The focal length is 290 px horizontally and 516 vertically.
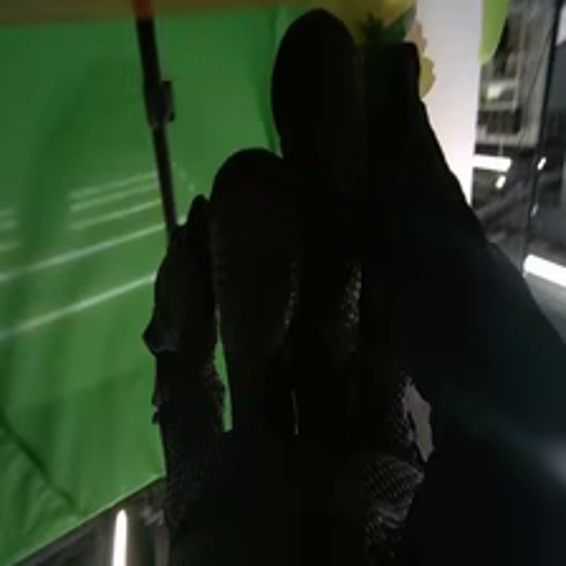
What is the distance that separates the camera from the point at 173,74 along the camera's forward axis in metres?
1.109

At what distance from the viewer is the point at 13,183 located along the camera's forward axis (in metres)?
0.977

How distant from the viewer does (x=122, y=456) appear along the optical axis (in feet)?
4.210

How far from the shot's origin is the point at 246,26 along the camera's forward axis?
4.009ft

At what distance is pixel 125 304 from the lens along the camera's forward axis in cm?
120.3

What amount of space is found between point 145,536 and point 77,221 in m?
1.576

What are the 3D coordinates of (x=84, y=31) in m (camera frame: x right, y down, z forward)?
(-0.724, -0.505, 1.017)

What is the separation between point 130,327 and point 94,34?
0.649 m

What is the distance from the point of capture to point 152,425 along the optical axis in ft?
4.367

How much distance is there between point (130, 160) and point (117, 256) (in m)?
0.227

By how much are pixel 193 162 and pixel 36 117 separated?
524mm

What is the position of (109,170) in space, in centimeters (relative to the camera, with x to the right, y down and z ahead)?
(-69.1, -24.4, 111.4)

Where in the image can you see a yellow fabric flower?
(428, 74)

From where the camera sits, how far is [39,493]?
1.137 metres

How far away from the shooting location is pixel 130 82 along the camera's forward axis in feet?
3.633

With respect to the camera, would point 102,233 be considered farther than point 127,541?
No

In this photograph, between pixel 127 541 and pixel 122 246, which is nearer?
pixel 122 246
